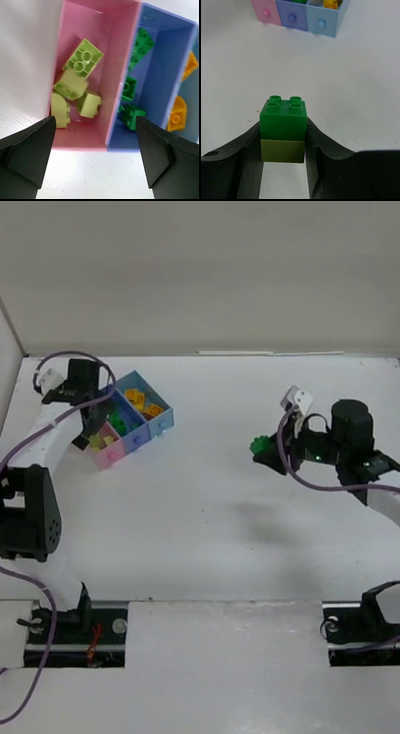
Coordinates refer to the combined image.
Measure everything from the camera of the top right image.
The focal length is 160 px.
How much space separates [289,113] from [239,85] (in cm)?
30.6

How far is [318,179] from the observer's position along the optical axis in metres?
0.07

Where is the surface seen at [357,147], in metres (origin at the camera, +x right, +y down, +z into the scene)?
(0.102, 0.087, 0.302)

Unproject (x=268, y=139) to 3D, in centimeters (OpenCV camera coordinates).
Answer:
(-2.3, 2.8, 11.3)

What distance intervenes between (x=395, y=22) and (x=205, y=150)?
0.52 meters

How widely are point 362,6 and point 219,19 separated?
41.1 cm

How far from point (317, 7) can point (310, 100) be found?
0.644 ft

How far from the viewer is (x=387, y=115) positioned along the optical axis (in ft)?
1.05

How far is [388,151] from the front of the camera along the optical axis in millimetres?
35

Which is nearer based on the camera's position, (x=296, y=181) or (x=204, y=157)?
(x=204, y=157)

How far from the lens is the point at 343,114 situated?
0.33 m

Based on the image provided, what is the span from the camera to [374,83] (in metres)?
0.35

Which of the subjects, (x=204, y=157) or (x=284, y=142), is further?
(x=284, y=142)

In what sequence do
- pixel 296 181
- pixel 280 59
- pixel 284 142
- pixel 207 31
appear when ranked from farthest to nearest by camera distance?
pixel 207 31 > pixel 280 59 > pixel 296 181 > pixel 284 142

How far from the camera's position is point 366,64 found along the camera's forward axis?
36.7cm

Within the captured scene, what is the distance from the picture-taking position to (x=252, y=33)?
441mm

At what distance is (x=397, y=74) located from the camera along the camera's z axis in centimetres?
35.0

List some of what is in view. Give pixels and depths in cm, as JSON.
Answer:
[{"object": "studded dark green brick", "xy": [284, 120], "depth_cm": 10.9}]
